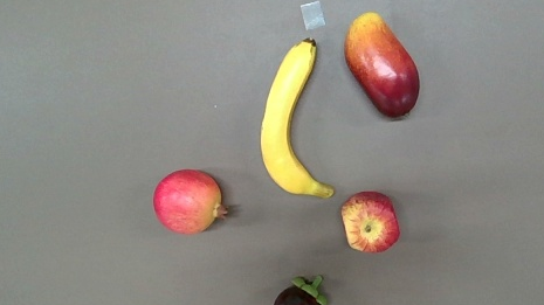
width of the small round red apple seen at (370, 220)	58 mm
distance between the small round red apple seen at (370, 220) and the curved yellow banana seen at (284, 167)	118 mm
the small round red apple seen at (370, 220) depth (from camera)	512 mm
